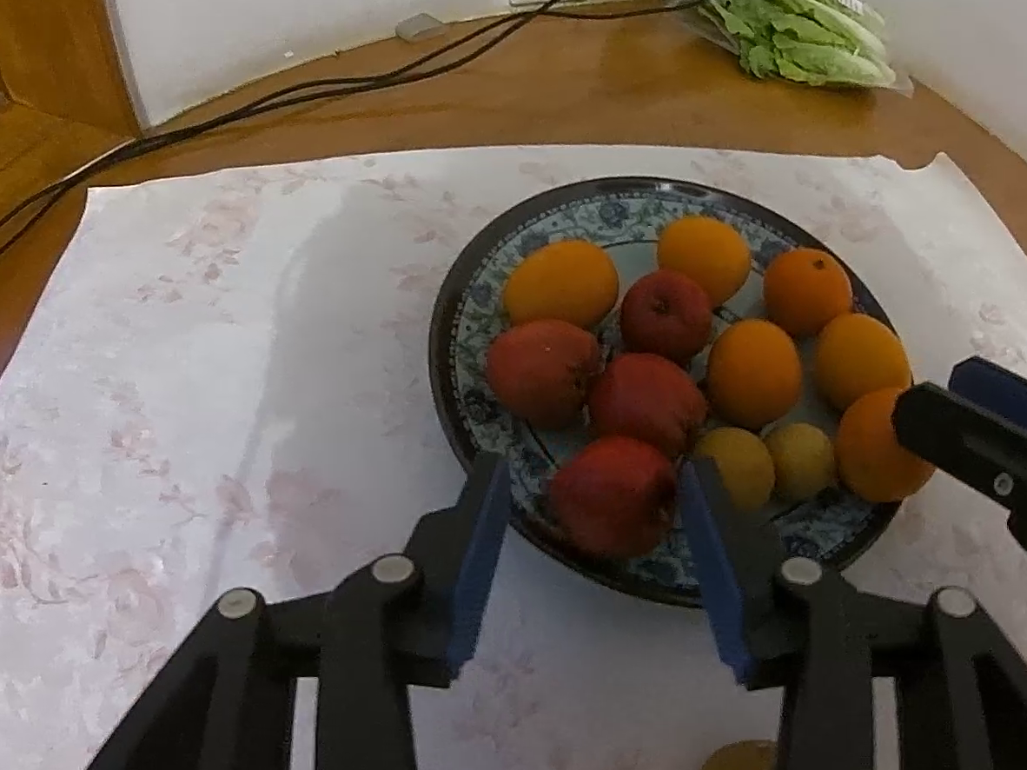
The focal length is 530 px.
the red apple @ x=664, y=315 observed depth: 165 millimeters
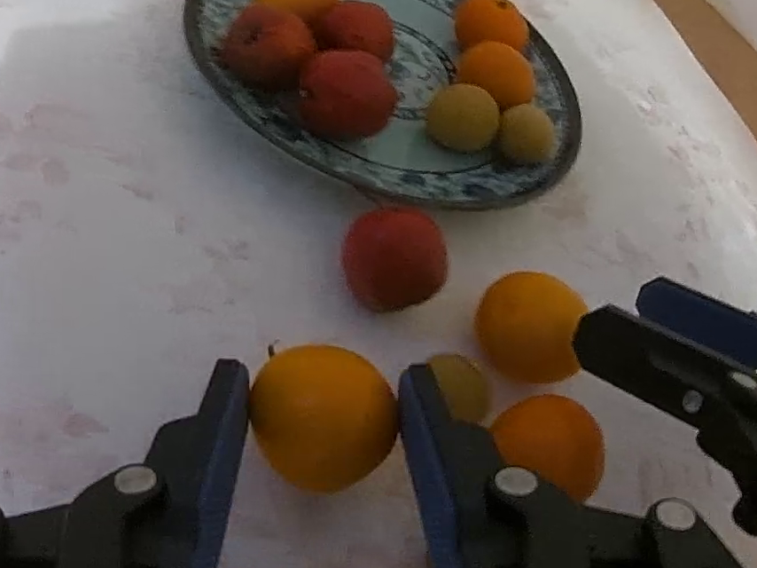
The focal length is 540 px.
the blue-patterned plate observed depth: 192 millimeters
